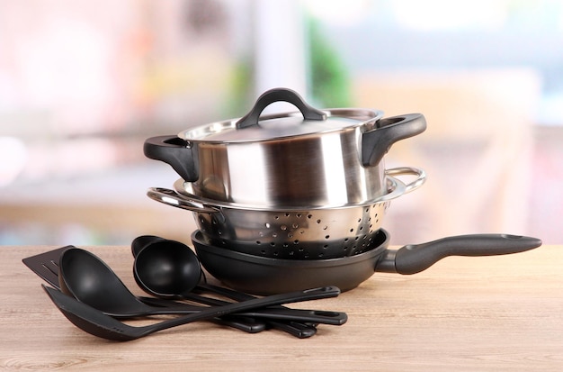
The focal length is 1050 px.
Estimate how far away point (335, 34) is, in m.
1.815
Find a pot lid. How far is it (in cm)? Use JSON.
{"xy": [281, 121], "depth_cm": 122.7}
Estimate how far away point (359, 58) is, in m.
1.824
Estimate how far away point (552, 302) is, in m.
1.174
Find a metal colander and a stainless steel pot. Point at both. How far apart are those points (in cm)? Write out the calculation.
Metal colander: at (290, 222), depth: about 114.3 cm
Stainless steel pot: at (287, 153), depth: about 112.7 cm
Gap in the image plane: about 7.4 cm
Depth gap = 114.3 - 112.7 = 1.6 cm
Straight-line distance = sqrt(gap in the image plane^2 + depth gap^2) = sqrt(7.4^2 + 1.6^2) = 7.6 cm
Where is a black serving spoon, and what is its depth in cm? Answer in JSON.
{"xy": [128, 333], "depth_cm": 107.3}
